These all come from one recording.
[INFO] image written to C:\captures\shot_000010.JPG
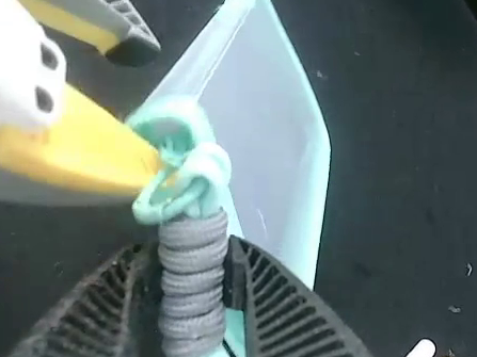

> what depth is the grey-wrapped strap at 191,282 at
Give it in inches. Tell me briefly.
Roughly 4.8 inches.
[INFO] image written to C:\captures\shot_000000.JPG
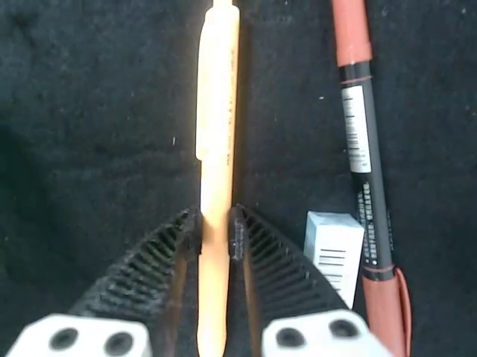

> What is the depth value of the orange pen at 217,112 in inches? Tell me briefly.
Close to 4.9 inches.
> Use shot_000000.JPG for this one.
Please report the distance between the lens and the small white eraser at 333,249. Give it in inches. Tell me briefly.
Somewhere near 5.1 inches.
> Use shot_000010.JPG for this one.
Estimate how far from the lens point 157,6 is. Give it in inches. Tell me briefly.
12.7 inches, roughly.
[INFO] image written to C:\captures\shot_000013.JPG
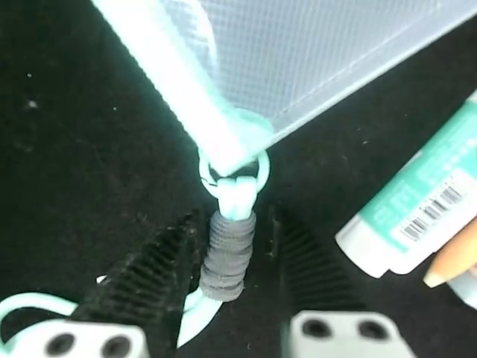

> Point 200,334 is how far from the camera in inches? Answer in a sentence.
The depth is 6.2 inches.
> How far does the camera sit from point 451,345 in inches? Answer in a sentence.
Point 451,345 sits about 6.1 inches away.
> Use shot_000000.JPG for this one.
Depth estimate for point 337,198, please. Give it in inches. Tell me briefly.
Roughly 5.5 inches.
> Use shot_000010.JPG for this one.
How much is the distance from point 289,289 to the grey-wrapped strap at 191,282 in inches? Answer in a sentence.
It comes to 1.0 inches.
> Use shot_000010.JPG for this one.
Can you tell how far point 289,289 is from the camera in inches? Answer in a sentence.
I'd estimate 4.3 inches.
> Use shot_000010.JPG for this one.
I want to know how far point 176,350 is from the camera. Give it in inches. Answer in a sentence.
That's 4.8 inches.
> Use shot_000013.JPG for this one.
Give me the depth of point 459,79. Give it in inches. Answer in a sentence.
I'd say 4.5 inches.
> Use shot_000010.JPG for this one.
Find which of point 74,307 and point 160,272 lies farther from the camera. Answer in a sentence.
I think point 160,272.
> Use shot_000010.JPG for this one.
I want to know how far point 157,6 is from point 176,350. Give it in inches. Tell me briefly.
10.2 inches
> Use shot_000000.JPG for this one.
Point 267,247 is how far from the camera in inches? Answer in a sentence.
Point 267,247 sits about 4.3 inches away.
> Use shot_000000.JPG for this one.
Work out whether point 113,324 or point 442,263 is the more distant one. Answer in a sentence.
Point 442,263 sits farther back.
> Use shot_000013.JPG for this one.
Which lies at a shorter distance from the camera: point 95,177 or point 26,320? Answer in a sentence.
Point 95,177 is closest.
